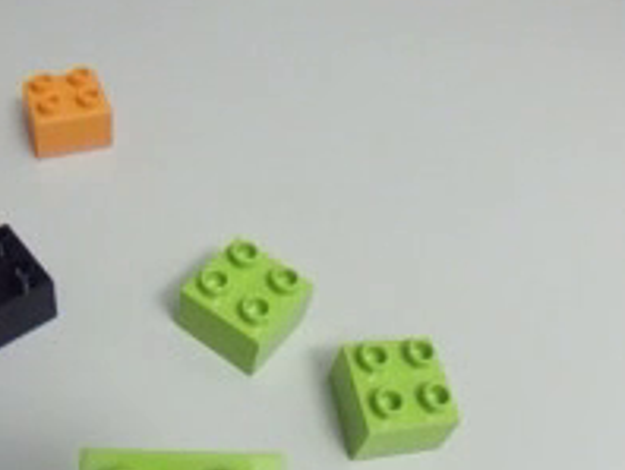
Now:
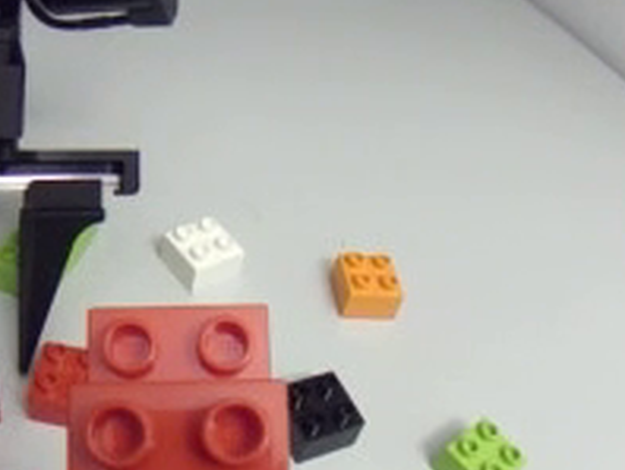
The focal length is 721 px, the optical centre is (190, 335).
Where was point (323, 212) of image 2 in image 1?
[21, 48]
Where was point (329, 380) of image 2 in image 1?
[1, 235]
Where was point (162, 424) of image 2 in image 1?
moved
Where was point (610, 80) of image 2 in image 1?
out of view
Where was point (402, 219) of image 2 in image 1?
[126, 32]
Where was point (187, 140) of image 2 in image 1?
out of view
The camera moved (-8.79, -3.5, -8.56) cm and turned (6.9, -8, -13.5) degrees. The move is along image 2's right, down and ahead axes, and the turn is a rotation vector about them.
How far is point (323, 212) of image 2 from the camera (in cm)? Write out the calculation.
In image 1: (21, 48)
Lens distortion: too large to triangulate
Depth by eye ≈ 43.6 cm
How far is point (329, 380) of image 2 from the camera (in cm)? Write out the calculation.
In image 1: (1, 235)
Lens distortion: too large to triangulate
Depth by eye ≈ 32.3 cm
